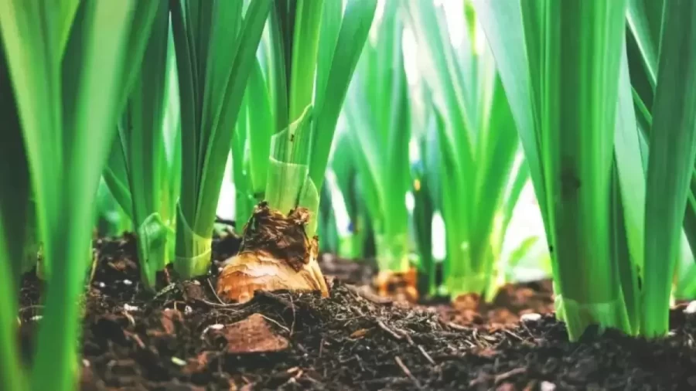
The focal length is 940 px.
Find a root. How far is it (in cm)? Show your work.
Pixel: (273, 257)
Edge pixels: (217, 293), (315, 236)
Apparent size = sqrt((315 - 217)^2 + (293 - 236)^2) = 113 px
Actual size ≈ 5.0 cm
Distance = focal length * actual size / apparent size = 940 * 5.0 / 113 = 41.6 cm
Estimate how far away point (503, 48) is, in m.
0.370
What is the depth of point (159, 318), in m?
0.349
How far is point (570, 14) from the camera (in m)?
0.332
